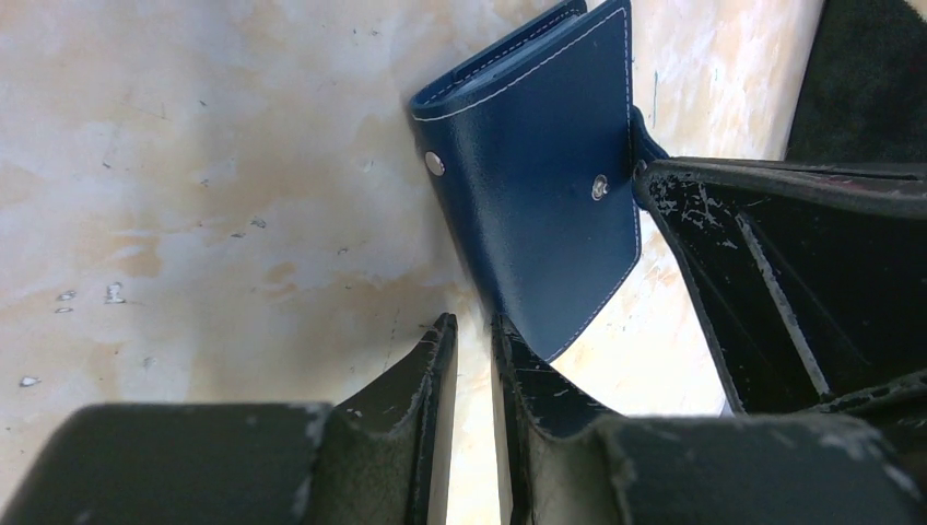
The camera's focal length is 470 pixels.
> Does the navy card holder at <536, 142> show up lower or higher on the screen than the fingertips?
higher
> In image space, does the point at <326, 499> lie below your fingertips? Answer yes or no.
yes
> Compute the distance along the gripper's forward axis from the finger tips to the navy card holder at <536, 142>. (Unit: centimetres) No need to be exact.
~3cm
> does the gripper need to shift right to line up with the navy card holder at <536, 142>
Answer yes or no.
yes
